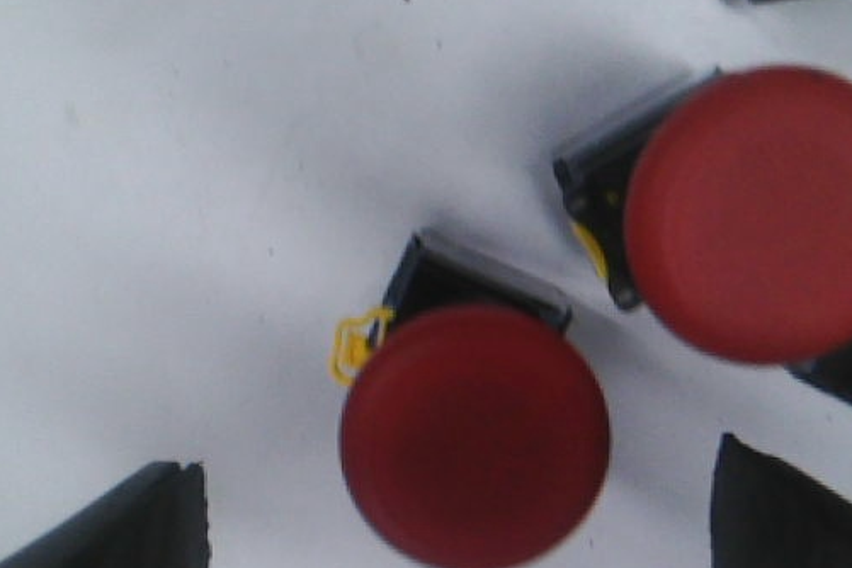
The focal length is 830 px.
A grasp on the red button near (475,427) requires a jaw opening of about 0.037 meters.
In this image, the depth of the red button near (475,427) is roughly 0.114 meters.
